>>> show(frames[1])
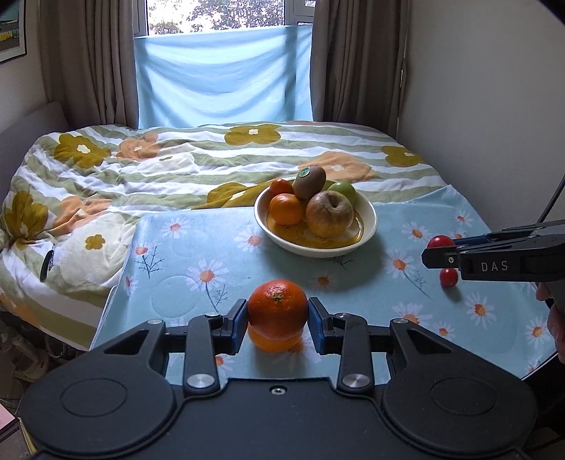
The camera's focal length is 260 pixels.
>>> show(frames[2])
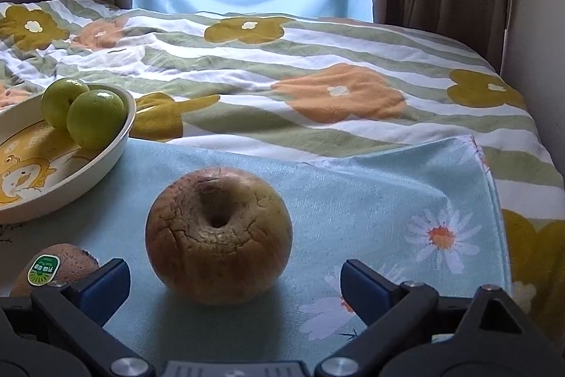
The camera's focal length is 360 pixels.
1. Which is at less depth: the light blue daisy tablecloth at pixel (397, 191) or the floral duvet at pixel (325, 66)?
The light blue daisy tablecloth.
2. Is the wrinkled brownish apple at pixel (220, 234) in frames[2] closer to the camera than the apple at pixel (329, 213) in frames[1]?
Yes.
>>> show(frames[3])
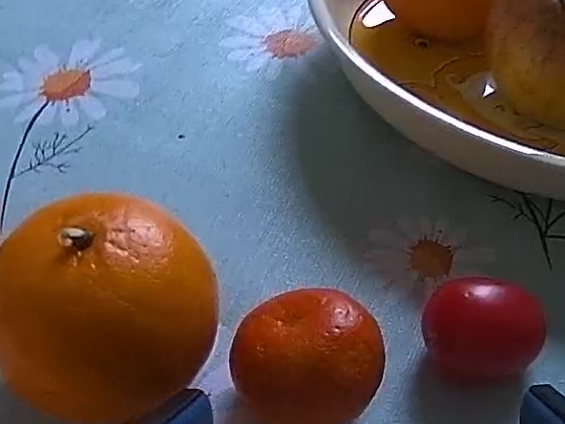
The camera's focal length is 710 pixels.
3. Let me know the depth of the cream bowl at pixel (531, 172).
219 millimeters.
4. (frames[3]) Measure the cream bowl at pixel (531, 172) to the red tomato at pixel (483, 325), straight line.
58 millimeters.
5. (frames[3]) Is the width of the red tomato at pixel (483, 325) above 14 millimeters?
Yes.
